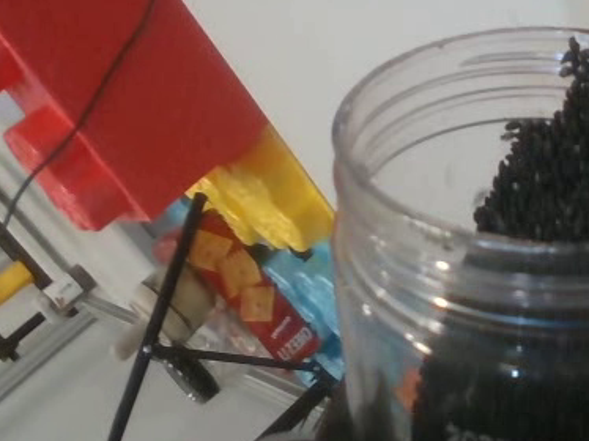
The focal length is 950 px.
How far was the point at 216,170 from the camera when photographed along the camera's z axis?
3.266 ft

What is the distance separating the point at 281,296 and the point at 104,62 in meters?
0.391

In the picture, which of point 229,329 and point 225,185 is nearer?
point 225,185

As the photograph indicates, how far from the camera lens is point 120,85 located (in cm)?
84.5

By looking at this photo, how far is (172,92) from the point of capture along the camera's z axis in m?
0.862

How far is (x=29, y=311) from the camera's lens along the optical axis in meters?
2.523

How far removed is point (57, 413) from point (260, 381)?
1.019 meters

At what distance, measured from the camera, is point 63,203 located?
0.896 meters

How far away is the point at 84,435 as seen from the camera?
2.262 metres

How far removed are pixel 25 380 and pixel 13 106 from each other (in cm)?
148.3

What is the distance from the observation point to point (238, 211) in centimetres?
105.2

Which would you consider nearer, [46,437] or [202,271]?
[202,271]

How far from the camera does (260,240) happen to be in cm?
111.3

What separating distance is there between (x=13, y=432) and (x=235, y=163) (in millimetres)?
1819

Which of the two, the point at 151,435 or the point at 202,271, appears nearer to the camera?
the point at 202,271

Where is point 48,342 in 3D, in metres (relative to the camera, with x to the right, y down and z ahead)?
(-0.684, 0.341, 2.687)

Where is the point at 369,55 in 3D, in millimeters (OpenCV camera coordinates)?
(38, -83, 481)
